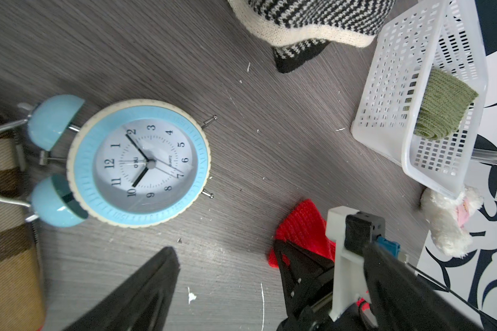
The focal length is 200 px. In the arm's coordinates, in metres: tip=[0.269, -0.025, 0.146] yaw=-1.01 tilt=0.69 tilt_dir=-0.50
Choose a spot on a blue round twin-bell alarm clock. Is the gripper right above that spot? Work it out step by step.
Blue round twin-bell alarm clock: pixel (141, 161)
Spot straight below the gripper: (189, 183)
Offset right in the image ≈ -0.041 m
Offset up in the image ≈ 0.034 m
Image right, in the arm's axes = (cos(yaw), sin(yaw)) = (cos(-1.01), sin(-1.01)) = (0.532, -0.847)
Image up, in the arm's axes = (-sin(yaw), cos(yaw)) = (0.847, 0.532)
Move = offset right · image right + offset up · image up = -0.041 · (0.532, -0.847) + 0.034 · (0.847, 0.532) = (0.007, 0.053) m
Goal = tip + move = (0.269, -0.025) + (0.007, 0.053) = (0.276, 0.028) m
Length of the move = √(0.007² + 0.053²) = 0.053 m
Lined up (within 0.02 m)? 0.053 ≥ 0.02, so no
